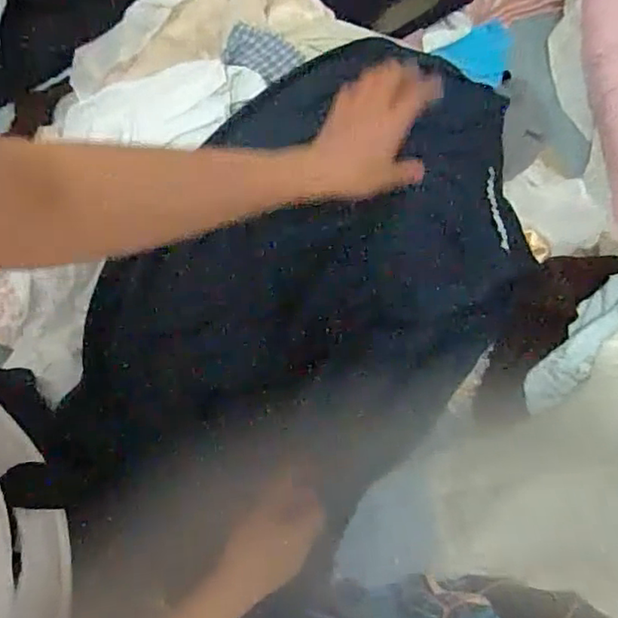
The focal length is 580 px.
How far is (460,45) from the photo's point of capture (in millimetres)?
714

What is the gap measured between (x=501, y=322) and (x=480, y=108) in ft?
0.807

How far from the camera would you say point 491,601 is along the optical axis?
69.1 centimetres

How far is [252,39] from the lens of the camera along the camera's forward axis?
2.160 feet

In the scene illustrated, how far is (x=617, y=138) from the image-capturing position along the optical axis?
1009 mm

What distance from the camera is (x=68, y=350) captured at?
745 millimetres

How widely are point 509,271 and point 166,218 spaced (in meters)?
0.452

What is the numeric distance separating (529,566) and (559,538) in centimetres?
5.0

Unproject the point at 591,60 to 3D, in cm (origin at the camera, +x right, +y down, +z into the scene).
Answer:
(47.0, -41.6, 100.1)

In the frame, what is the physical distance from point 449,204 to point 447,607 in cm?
47.4

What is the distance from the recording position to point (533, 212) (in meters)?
0.779

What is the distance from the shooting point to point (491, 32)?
0.745m

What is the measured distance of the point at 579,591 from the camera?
2.167 ft

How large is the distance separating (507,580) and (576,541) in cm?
9.3

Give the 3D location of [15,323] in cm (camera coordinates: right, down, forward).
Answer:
(-42.1, 2.1, 81.5)

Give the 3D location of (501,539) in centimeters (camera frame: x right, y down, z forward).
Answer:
(22.0, 26.5, 67.9)

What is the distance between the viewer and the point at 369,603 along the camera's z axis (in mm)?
702
